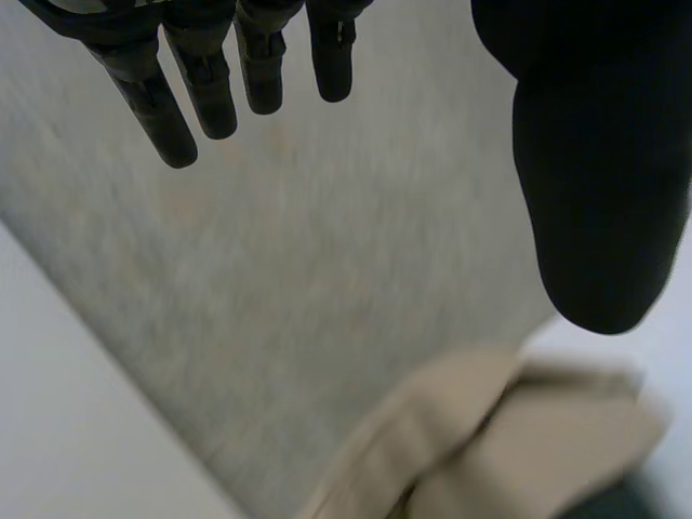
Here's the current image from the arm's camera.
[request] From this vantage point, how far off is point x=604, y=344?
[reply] I'd estimate 470mm.
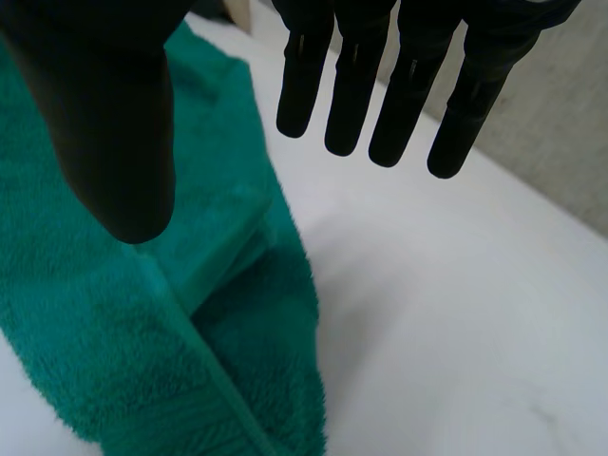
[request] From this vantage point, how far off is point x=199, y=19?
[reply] I'd estimate 532mm.
